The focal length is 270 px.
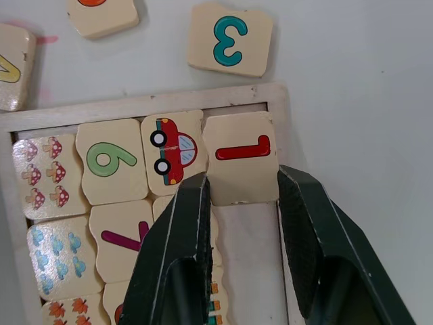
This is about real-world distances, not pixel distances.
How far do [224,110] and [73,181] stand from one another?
7.1cm

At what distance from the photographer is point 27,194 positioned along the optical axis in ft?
0.37

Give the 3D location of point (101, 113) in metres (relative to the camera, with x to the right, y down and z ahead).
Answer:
(-0.049, -0.020, 0.112)

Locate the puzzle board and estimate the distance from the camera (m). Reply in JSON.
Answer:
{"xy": [156, 103], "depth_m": 0.113}

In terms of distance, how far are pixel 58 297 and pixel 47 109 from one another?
0.08 m

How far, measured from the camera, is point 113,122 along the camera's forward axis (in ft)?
0.37

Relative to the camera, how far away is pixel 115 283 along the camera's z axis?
0.12 m

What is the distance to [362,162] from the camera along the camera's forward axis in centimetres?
12.1

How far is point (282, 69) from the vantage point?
115mm

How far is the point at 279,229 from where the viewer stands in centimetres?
12.1

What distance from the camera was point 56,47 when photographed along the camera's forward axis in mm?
111

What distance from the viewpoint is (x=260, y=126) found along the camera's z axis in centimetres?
9.8

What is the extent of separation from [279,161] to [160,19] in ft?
0.26

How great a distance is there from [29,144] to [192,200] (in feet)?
0.27

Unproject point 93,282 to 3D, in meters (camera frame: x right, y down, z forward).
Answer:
(-0.055, 0.054, 0.118)
